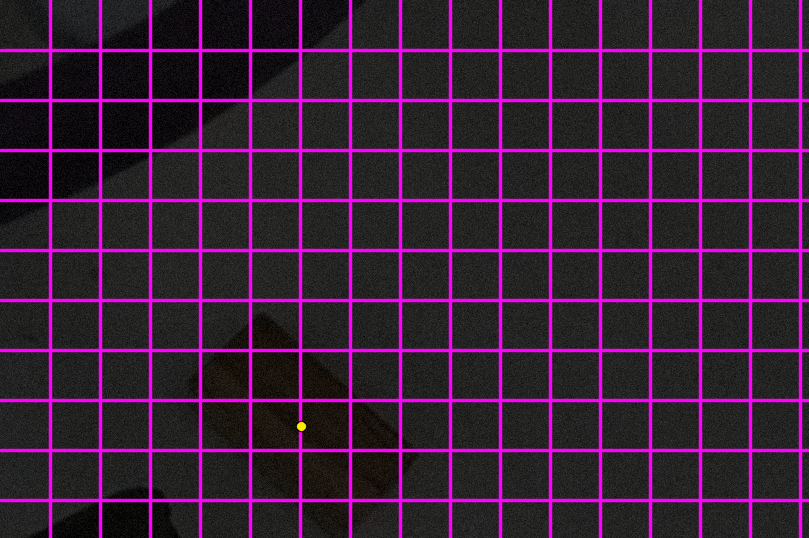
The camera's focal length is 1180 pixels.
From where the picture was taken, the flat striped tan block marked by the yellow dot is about 319 mm away.
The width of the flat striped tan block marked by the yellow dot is 32 mm.
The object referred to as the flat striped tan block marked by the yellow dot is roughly 60 mm long.
